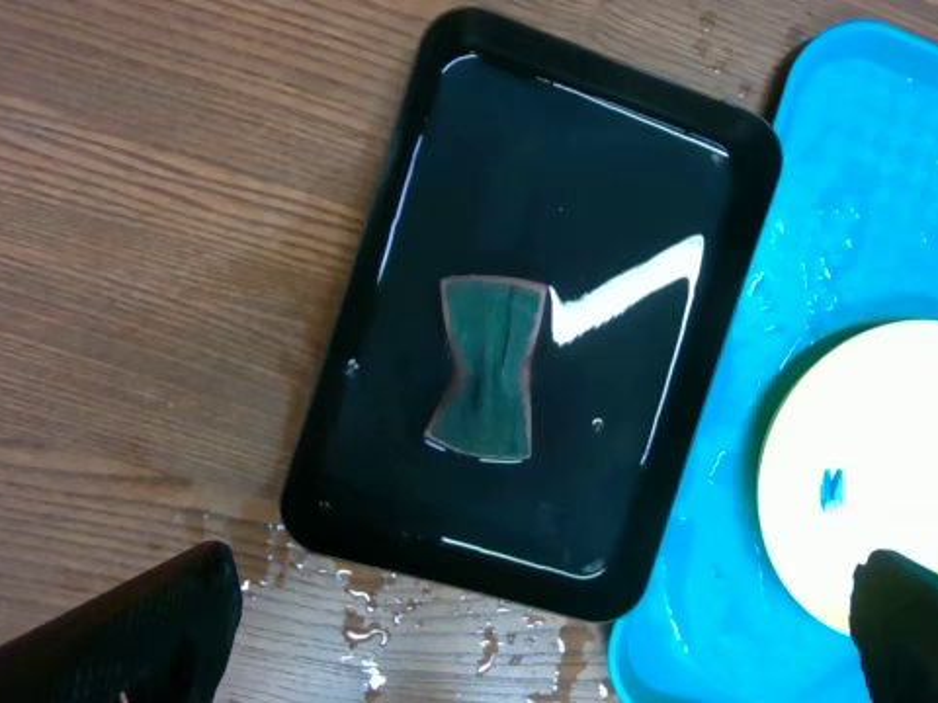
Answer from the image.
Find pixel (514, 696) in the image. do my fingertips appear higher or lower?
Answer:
higher
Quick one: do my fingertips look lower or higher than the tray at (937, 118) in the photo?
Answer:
lower
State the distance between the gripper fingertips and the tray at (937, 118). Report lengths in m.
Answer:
0.393 m
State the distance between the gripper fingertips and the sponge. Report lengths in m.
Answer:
0.228 m
